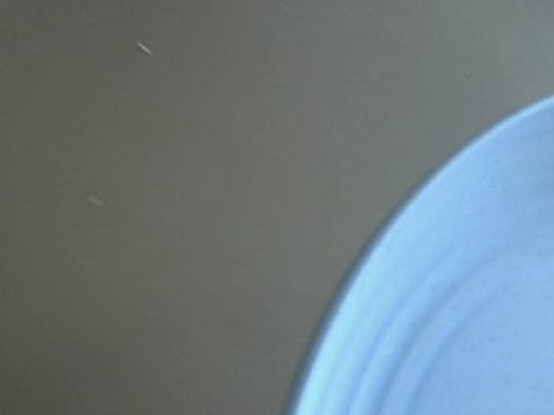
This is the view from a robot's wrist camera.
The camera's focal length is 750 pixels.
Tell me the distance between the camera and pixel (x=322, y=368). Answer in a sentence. Its depth is about 17.0cm.
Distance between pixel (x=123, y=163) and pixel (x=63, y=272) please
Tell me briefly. Somewhere around 4.6cm.
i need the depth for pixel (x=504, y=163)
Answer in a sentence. Its depth is about 18.6cm.
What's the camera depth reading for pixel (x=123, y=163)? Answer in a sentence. Pixel (x=123, y=163) sits about 27.8cm away.
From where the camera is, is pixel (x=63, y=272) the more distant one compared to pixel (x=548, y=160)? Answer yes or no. yes
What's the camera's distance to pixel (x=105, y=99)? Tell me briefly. Close to 27.7cm.
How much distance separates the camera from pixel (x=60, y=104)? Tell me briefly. 27.1cm or so.
